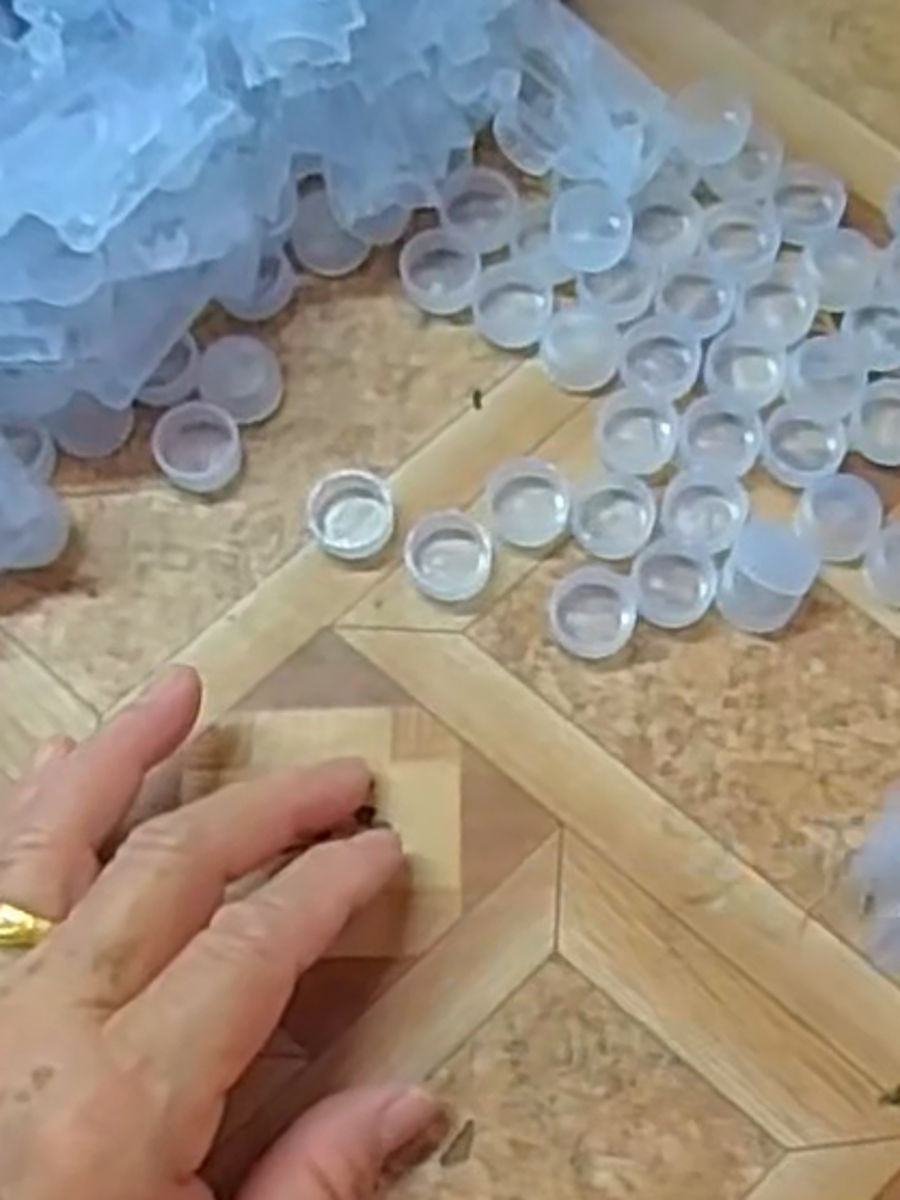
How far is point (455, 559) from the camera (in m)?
0.318
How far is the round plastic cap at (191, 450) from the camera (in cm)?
32.6
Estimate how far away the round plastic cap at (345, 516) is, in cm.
32.2
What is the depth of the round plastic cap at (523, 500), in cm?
32.5
